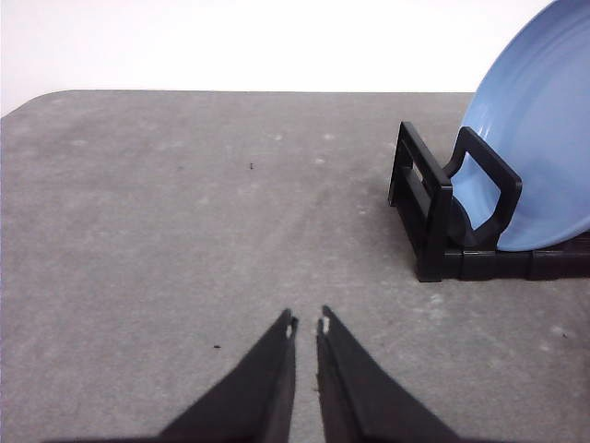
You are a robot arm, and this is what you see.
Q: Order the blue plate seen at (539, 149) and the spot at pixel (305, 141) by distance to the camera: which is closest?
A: the blue plate seen at (539, 149)
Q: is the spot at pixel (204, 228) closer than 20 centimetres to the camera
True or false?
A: false
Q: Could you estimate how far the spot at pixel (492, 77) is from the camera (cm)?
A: 38.7 centimetres
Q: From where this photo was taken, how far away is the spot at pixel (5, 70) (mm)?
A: 671 millimetres
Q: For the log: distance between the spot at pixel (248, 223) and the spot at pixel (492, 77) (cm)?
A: 26.0 centimetres
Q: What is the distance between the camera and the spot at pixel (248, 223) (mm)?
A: 370 millimetres
